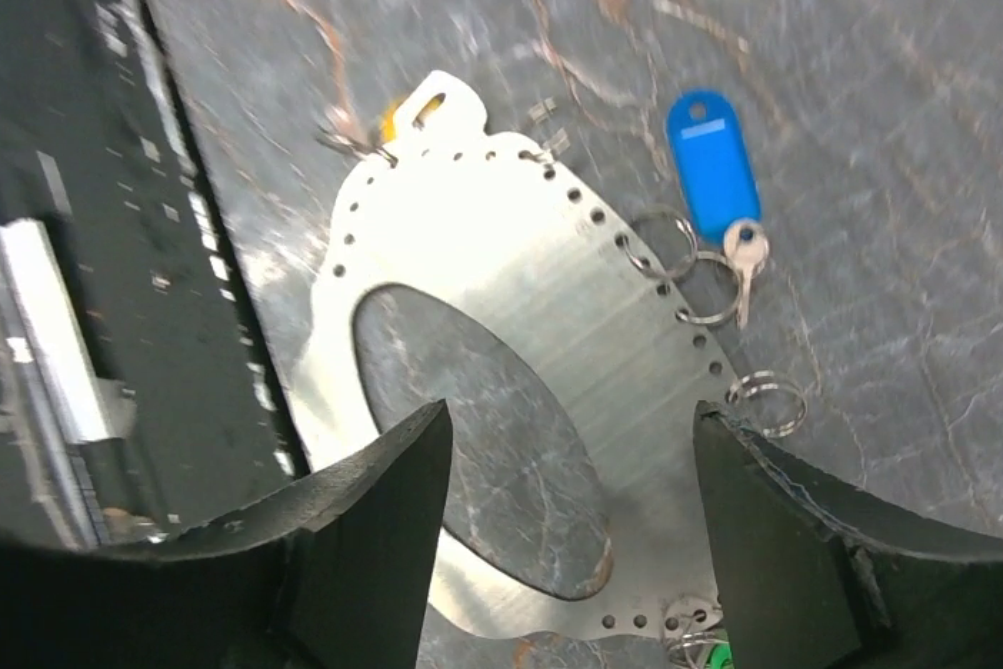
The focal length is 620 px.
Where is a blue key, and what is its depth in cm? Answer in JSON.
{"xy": [700, 120], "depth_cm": 19.1}
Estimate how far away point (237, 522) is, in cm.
8.0
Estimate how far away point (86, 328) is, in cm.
18.5
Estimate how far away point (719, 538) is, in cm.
12.4
